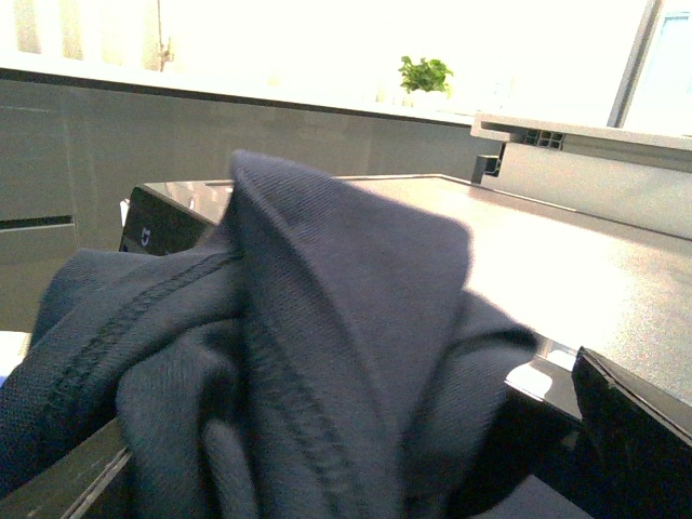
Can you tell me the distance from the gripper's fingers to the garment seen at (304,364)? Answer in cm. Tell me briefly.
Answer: Right now, the garment seen at (304,364) is 2.7 centimeters from the gripper tips.
